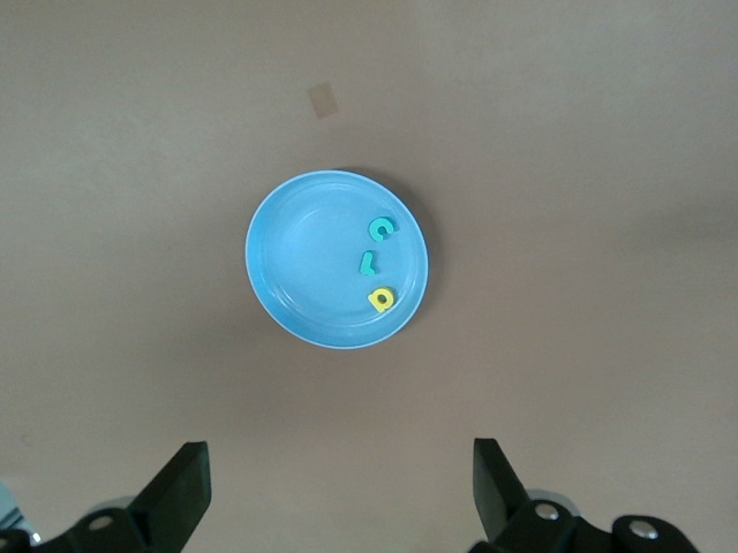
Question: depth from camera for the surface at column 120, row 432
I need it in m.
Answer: 0.637

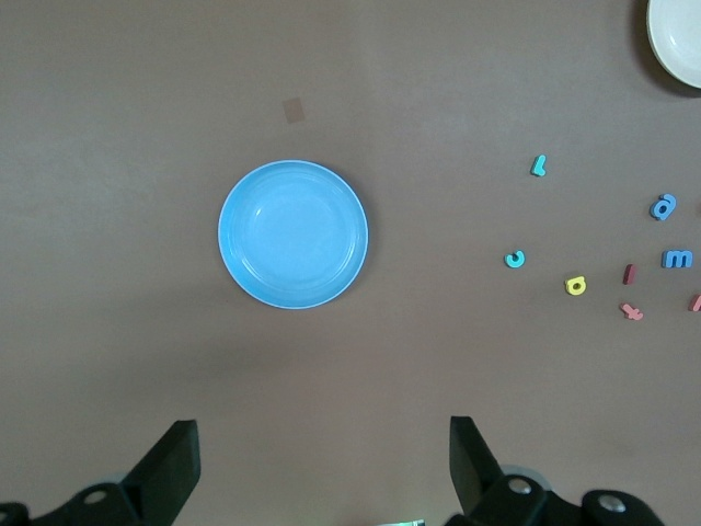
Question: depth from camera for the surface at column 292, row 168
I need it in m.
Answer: 0.552

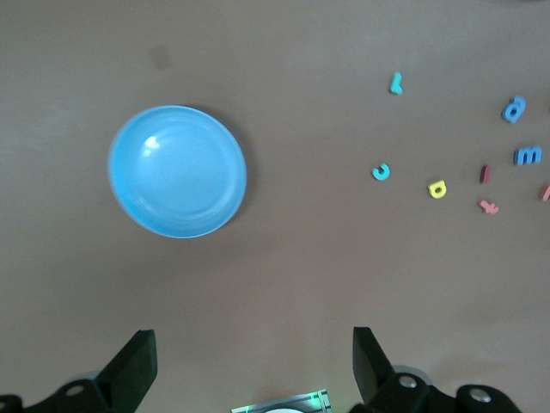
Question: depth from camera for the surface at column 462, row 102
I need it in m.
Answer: 0.492

